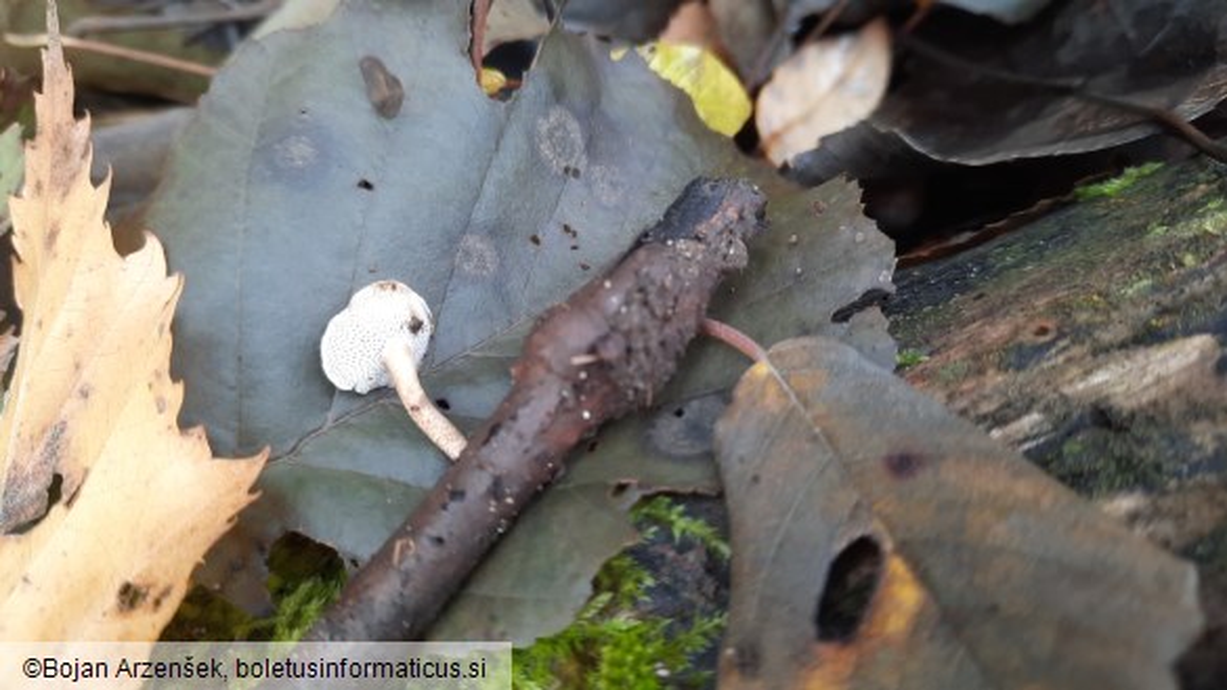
Prompt: How much distance separates the camera from the decaying wood @ [554, 405], in inches?
Response: 7.5

Prompt: How much distance separates the camera from the fallen leaf @ [923, 548], in inches?
Response: 6.8

Prompt: How much distance separates the camera from the small mushroom @ [386, 355], in inches?
Response: 8.0

Prompt: How much distance separates the camera from the spot at pixel [1074, 139], in inches?
Response: 9.5

Prompt: How much distance separates the camera from the spot at pixel [269, 97], in inches?
Response: 8.6

Prompt: How much distance separates the camera from the spot at pixel [670, 254], in inches?
Response: 7.8

